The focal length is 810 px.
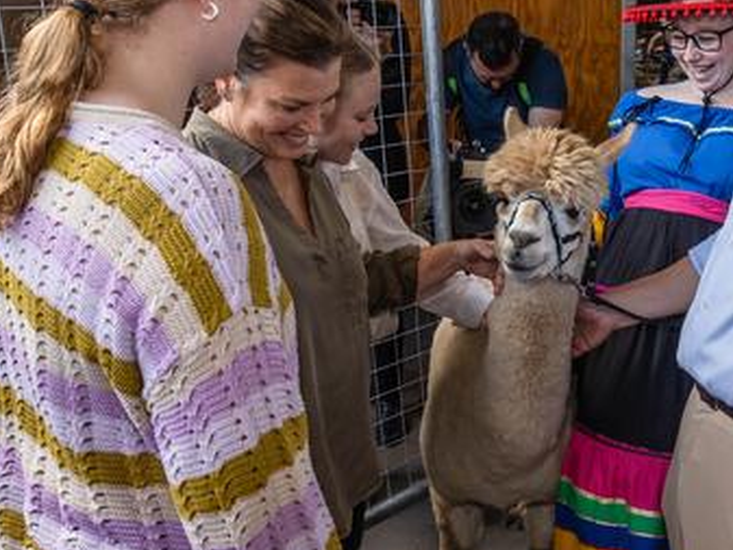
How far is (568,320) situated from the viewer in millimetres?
1927

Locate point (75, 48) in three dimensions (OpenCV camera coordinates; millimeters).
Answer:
(-309, -243, 888)

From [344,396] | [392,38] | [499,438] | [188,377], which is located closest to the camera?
[188,377]

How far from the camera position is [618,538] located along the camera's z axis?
1897 millimetres

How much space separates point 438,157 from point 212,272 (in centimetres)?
183

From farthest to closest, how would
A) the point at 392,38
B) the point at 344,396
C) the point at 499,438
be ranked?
1. the point at 392,38
2. the point at 499,438
3. the point at 344,396

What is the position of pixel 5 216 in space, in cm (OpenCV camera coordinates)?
(-39, -7, 92)

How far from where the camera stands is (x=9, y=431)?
1059 mm

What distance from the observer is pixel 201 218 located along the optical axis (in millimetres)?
840

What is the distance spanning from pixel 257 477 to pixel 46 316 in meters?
0.28

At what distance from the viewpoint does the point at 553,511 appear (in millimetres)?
2177

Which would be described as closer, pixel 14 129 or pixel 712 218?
pixel 14 129

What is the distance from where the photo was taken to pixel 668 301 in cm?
180

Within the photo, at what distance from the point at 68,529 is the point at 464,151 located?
106 inches

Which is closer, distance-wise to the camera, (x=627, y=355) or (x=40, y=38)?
(x=40, y=38)

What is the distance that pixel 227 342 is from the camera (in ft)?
2.78

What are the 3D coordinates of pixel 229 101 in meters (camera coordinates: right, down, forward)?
(-0.24, -0.32, 1.48)

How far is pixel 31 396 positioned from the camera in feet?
3.19

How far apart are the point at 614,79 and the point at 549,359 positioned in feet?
9.31

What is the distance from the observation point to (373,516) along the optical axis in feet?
9.58

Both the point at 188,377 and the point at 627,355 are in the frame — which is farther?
the point at 627,355

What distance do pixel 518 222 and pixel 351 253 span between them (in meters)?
0.43

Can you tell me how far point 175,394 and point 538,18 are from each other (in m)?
3.74
